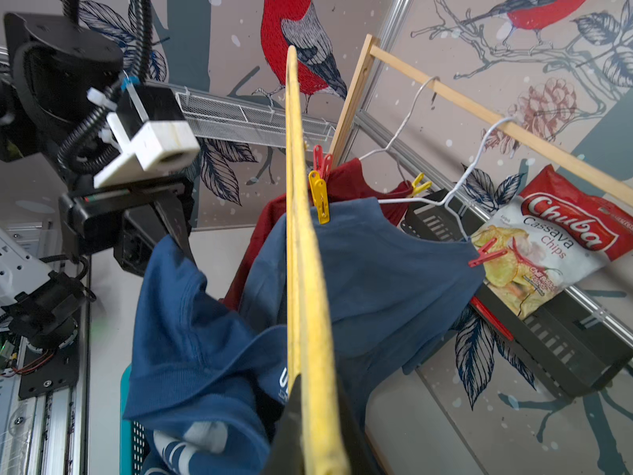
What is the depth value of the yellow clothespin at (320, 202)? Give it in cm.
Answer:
About 30.5 cm
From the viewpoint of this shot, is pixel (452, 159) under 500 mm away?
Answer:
No
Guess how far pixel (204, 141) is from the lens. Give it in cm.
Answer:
About 72.3 cm
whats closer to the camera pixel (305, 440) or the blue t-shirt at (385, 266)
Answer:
Pixel (305, 440)
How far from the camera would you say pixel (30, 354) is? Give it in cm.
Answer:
About 46.9 cm
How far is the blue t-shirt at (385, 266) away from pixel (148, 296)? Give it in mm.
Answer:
About 303 mm
